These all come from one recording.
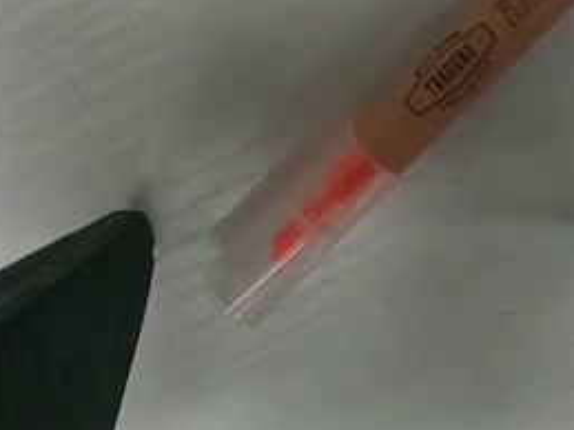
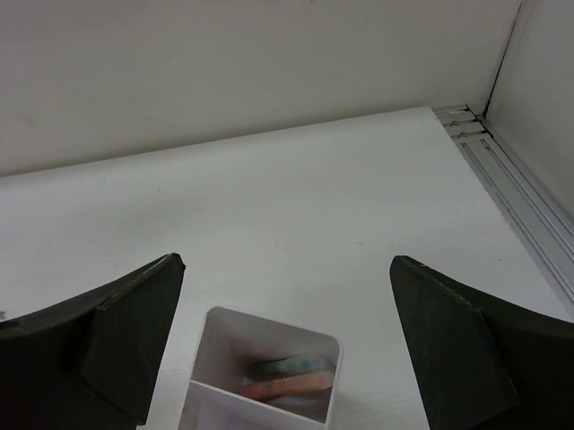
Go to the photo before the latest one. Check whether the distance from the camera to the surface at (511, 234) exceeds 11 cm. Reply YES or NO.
YES
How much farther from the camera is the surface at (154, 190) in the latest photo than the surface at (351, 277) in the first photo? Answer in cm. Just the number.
35.7
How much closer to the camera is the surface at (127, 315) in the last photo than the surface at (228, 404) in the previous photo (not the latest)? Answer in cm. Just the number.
7.4
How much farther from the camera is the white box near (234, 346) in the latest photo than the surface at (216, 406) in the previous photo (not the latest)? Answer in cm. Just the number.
10.8
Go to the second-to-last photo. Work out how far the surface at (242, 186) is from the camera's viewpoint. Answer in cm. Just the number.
14.8
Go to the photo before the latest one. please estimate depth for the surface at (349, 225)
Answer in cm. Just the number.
15.0
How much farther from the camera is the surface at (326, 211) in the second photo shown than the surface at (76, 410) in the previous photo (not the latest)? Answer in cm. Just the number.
32.9
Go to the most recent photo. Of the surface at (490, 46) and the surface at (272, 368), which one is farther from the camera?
surface at (490, 46)
